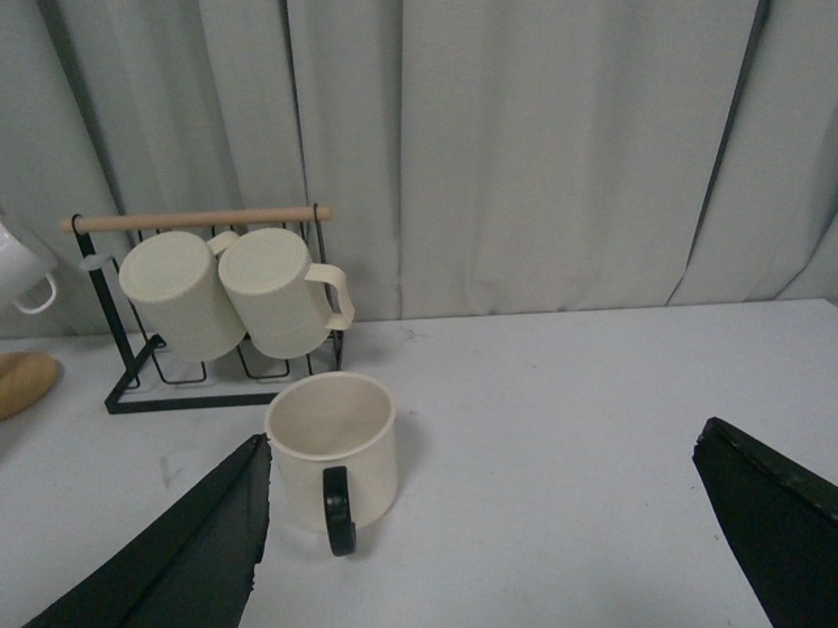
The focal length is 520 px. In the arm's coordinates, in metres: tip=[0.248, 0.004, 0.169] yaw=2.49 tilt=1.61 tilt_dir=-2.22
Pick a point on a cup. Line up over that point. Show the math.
Cup: pixel (330, 421)
Spot straight below the gripper: below the picture
Error right in the picture ≈ -0.090 m
Error up in the picture ≈ 0.272 m
Picture right, in the arm's axes = (cos(yaw), sin(yaw)) = (cos(2.49), sin(2.49)) = (-0.795, 0.606)
Picture up, in the arm's axes = (-sin(yaw), cos(yaw)) = (-0.606, -0.795)
Move = error right × picture right + error up × picture up = -0.090 × (-0.795, 0.606) + 0.272 × (-0.606, -0.795) = (-0.093, -0.271) m
New position = tip + move = (0.248, 0.004) + (-0.093, -0.271) = (0.155, -0.267) m
Length of the move = √((-0.093)² + (-0.271)²) = 0.287 m
Lined up before moving (within 0.02 m)? 0.287 ≥ 0.02, so no
